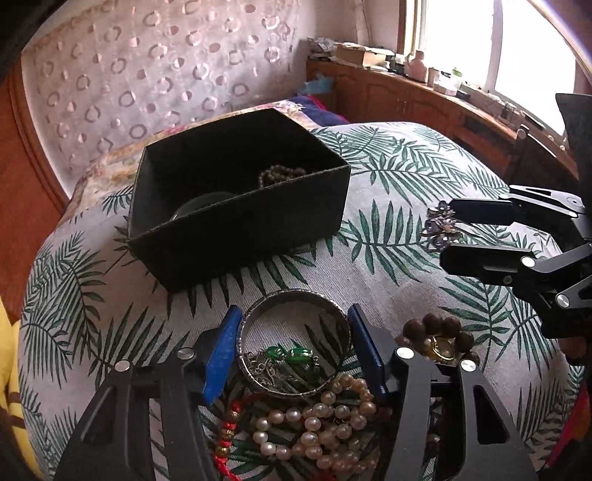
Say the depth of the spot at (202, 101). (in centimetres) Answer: It's roughly 148.8 centimetres from the lens.
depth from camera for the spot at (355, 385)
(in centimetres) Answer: Depth: 9.8 centimetres.
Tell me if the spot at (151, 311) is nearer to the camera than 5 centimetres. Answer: No
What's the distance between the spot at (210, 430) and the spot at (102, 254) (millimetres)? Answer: Approximately 180 millimetres.
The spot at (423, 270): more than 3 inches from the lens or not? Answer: Yes
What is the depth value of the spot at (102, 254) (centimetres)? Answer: 15.7 centimetres.
